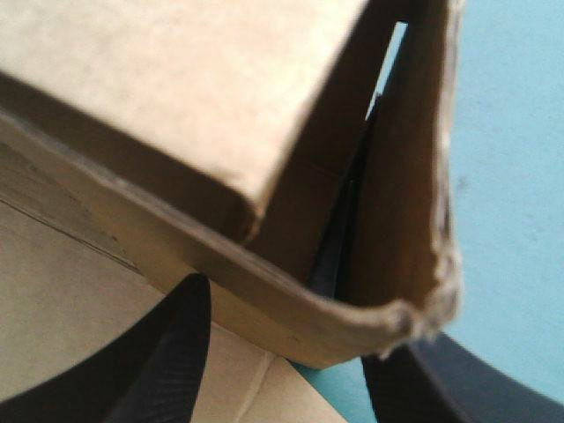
[request] Estimate the camera's range to the surface at <474, 388>. Measure in cm.
[reply] 7.0
[request] Find the real distance, not the image one, between the surface at <420, 390> and the surface at <132, 402>. Measure in cm.
[reply] 4.7
[request] The surface at <132, 402> is how far from the camera, in cm?
[reply] 6.3
